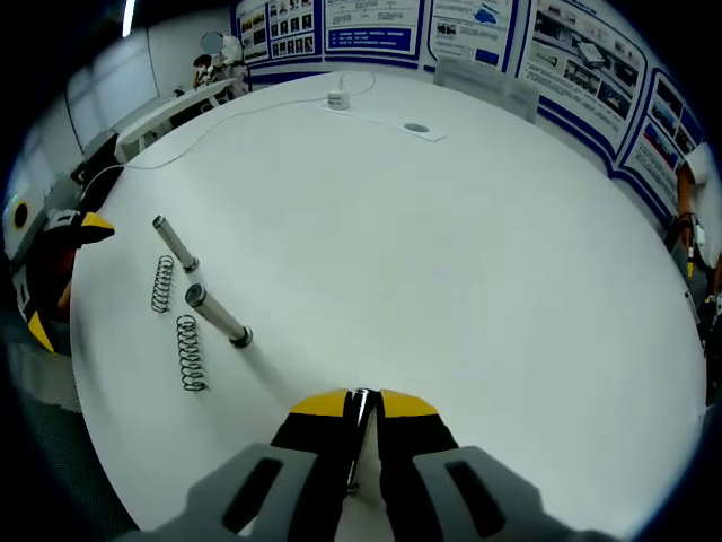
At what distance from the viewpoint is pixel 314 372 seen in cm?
13.0

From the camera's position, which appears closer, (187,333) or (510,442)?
(510,442)

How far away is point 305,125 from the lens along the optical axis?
1.078ft

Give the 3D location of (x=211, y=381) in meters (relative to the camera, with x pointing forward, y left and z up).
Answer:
(0.120, 0.099, -0.066)

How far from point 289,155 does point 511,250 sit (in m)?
0.279

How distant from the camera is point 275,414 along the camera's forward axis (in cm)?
11.4

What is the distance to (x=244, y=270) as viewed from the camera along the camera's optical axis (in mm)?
167

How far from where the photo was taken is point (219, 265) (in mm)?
169

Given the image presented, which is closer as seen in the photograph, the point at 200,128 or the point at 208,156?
the point at 208,156

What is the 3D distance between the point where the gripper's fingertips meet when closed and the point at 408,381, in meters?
0.022

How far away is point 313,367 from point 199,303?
7.4cm

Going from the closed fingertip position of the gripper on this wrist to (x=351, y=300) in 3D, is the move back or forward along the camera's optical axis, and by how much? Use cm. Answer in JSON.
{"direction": "forward", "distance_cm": 3.1}

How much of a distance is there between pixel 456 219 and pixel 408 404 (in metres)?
0.174

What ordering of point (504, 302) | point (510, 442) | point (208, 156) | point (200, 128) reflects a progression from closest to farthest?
point (510, 442) < point (504, 302) < point (208, 156) < point (200, 128)

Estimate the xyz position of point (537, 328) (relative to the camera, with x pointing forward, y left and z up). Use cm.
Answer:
(14.7, -13.4, -3.9)

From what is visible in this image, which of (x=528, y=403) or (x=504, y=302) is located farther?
(x=504, y=302)

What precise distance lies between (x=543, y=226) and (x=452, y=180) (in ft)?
0.399

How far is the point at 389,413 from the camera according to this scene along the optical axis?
7.9cm

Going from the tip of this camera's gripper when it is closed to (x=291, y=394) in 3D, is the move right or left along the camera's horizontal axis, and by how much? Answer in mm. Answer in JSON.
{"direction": "left", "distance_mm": 47}

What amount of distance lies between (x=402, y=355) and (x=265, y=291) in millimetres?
102

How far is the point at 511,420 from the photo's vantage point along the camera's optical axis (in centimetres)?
11.2

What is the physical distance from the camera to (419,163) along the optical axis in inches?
10.29

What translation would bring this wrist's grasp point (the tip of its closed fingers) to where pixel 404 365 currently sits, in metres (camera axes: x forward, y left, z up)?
(0.009, -0.019, 0.010)

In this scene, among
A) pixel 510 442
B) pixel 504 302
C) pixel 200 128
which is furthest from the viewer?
pixel 200 128

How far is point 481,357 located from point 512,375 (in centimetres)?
2.9

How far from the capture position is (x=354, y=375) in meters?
0.130

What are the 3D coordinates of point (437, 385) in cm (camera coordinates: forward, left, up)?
(12.7, -4.3, -6.4)
